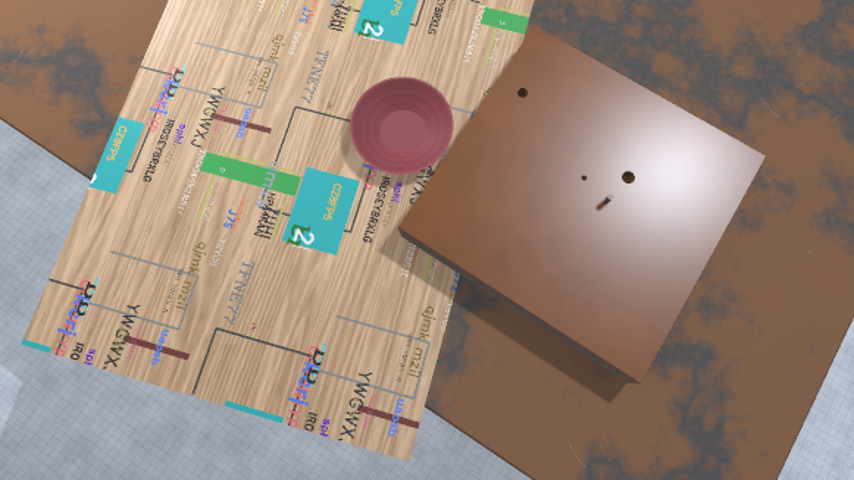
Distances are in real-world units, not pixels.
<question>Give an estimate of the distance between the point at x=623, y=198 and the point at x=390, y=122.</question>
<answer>203mm</answer>
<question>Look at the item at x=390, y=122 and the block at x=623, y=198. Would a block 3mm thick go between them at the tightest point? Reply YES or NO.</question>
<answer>YES</answer>
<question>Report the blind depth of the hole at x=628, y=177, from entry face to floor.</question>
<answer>14mm</answer>
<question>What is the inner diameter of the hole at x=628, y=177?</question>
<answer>10mm</answer>
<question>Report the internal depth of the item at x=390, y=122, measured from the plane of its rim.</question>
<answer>18mm</answer>
